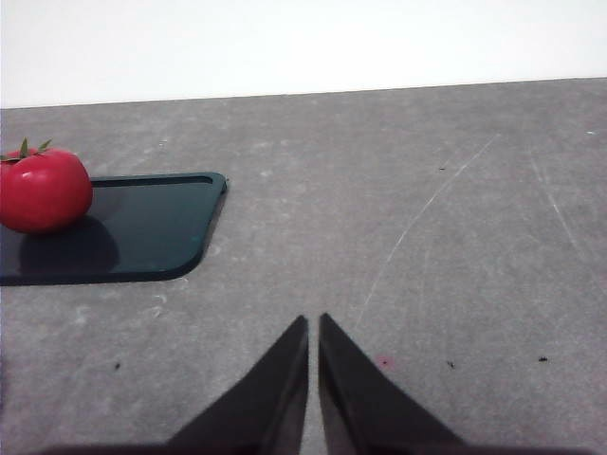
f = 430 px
The distance between the lens and the point at 463,120 is 55.3 cm.
From the viewpoint of this photo, the point at 522,364 is 24.1 cm away.
As the crow flies, the point at 259,245 to the point at 170,246 is 7.2 cm.
Looking through the camera, the point at 390,387 is about 8.3 cm away.
Looking at the point at 170,246 and the point at 100,45, the camera sits closer to the point at 170,246.
Measured in 3D, the distance from the point at 100,45 to the point at 63,278 is 46.4 cm.
The camera sees the point at 259,245 at a depth of 35.0 cm.
